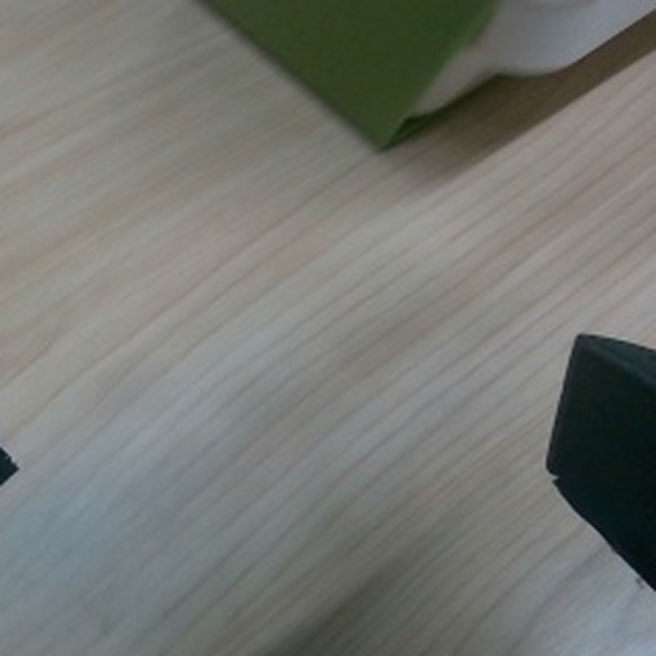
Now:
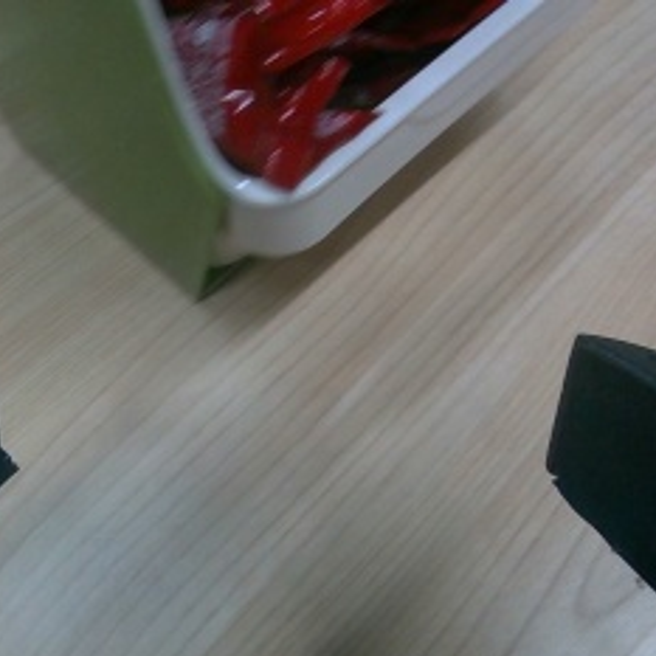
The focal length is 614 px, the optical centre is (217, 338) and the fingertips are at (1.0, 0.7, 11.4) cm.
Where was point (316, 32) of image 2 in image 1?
out of view
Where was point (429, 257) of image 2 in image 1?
[634, 134]
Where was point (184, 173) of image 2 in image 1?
out of view
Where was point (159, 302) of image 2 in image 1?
[339, 148]
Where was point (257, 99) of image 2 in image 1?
out of view
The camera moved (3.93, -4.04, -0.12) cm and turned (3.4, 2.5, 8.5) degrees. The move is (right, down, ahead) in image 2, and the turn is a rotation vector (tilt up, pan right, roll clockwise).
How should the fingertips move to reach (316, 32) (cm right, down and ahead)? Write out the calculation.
Match in image 1: out of view, so can't triangulate
Estimated depth ≈ 14.4 cm
Right of the camera = (x - centre x) * depth / focal length = (316 - 217) * 14.4 / 614 = 2.3 cm
Down from the camera = (y - centre y) * depth / focal length = (32 - 338) * 14.4 / 614 = -7.2 cm
Offset = (right, down, depth) - fingertips = (2.3, -7.2, 14.4) - (1.0, 0.7, 11.4) = (1.3, -7.9, 3.0) cm
Would closing now pinch that exact spot? no
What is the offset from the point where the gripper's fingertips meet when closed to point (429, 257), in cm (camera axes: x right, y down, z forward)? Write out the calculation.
Match in image 1: (634, 134)
Lens distortion: small
Corrected for the turn = (634, 134) rotated by (-3.4, -2.5, -8.5) degrees = (558, 124)
Disparity in y = 124 - 257 = -133 px
Pixels from centre = 124 - 338 = -214 px
Depth = (focal length * move down - pixels from centre * move ahead) / disparity = (614 * (-4.04) - (-214) * (-0.12)) / (-133) = (-2480.56 - 25.68) / (-133) = -2506.24 / (-133) = 18.8 cm
Right of the camera = (x - centre x) * depth / focal length = (429 - 217) * 18.8 / 614 = 6.5 cm
Down from the camera = (y - centre y) * depth / focal length = (257 - 338) * 18.8 / 614 = -2.5 cm
Offset = (right, down, depth) - fingertips = (6.5, -2.5, 18.8) - (1.0, 0.7, 11.4) = (5.5, -3.2, 7.4) cm
Would closing now pinch that exact spot? no
